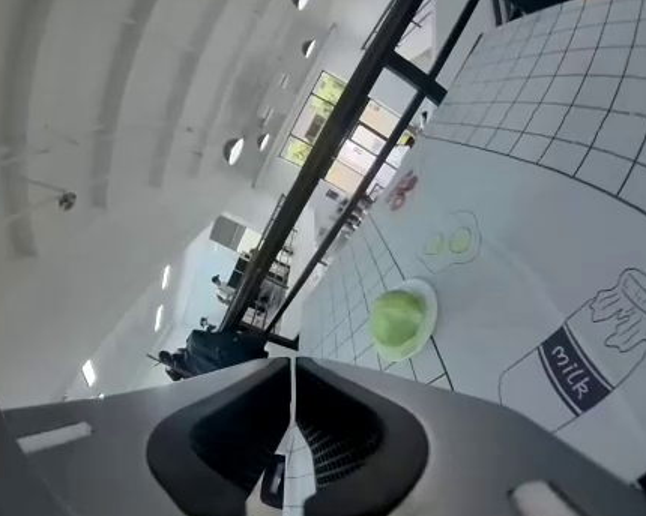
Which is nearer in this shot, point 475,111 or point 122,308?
point 475,111

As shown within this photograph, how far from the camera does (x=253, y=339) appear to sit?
1.110 meters

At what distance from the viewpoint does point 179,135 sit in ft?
11.353

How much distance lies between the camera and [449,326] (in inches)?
12.77

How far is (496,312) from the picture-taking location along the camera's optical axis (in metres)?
0.264

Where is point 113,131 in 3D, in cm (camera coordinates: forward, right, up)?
(209.3, -285.1, 174.7)

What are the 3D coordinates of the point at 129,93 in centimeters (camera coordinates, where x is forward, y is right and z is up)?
(200.5, -258.6, 225.6)

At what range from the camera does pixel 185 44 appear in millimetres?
2316

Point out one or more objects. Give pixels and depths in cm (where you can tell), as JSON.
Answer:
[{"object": "vegetable", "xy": [397, 320], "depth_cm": 39.6}, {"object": "milk bottle", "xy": [592, 342]}]

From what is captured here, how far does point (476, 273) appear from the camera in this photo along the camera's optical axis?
0.319m

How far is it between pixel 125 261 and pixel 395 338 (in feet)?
11.857

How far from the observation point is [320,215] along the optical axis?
22.626ft

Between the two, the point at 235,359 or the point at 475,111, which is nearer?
the point at 475,111

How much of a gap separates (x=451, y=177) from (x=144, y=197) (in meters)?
4.785

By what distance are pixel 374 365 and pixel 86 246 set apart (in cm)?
379.0

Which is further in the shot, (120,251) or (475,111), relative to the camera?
(120,251)

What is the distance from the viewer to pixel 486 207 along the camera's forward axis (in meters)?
0.345

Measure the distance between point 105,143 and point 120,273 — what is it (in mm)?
1863
